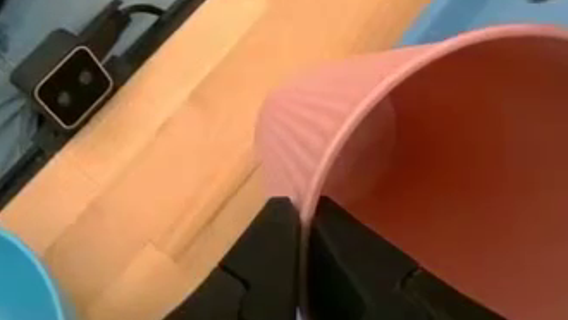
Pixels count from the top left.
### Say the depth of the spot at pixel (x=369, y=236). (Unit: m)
Close to 0.088 metres.

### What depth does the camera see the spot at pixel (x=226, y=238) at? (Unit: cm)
Roughly 29.8 centimetres.

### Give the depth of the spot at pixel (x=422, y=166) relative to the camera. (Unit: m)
Maybe 0.184 metres.

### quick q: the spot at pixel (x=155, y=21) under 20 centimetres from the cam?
No

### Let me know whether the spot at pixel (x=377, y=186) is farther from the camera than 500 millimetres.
No

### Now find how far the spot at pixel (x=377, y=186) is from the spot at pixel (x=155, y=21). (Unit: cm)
That's roughly 24.0 centimetres.

